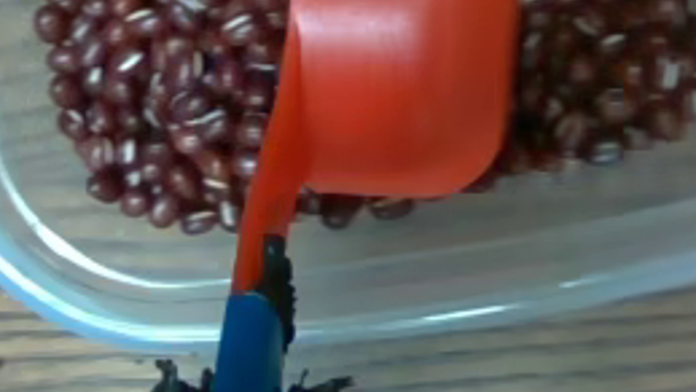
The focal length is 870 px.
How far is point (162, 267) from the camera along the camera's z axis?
0.710ft

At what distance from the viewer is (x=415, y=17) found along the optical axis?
4.63 inches

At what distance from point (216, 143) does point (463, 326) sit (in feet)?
0.292

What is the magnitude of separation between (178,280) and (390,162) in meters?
0.105

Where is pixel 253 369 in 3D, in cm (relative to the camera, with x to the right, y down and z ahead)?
(-0.9, 1.6, 8.2)

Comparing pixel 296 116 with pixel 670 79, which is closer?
pixel 296 116

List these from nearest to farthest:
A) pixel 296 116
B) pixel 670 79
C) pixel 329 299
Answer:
pixel 296 116 → pixel 670 79 → pixel 329 299

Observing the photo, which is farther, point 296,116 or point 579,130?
point 579,130

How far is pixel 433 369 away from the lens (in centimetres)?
22.0

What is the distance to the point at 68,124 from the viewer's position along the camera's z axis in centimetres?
16.0

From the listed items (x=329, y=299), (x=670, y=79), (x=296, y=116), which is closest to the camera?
(x=296, y=116)

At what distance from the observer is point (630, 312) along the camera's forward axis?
0.214m

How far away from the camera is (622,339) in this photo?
216 millimetres

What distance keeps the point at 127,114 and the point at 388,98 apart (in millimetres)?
60

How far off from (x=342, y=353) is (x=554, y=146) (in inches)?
3.35

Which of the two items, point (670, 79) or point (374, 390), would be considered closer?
point (670, 79)

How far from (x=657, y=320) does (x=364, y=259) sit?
0.228ft

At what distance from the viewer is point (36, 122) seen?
0.685 ft

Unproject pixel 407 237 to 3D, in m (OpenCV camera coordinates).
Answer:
(0.014, 0.009, 0.212)

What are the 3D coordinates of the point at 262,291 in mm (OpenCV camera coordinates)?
(-9, 10, 91)

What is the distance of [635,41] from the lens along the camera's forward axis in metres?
0.160

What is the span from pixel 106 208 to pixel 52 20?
68 mm

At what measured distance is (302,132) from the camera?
12.1 cm
